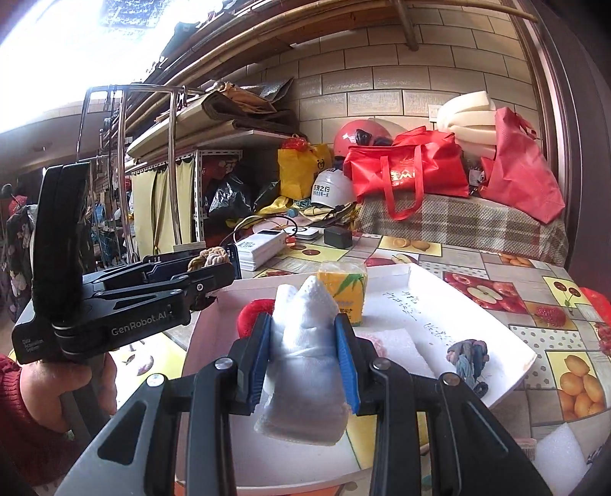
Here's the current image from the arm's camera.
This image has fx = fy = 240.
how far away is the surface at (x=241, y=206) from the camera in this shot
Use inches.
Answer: 39.5 in
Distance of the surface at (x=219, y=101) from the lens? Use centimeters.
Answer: 68.5 cm
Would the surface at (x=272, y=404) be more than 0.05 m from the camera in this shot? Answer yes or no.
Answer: yes
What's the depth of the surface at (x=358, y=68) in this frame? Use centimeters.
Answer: 84.4 cm
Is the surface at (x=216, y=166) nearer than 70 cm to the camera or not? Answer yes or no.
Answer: no
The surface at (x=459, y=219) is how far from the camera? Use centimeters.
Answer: 57.9 cm
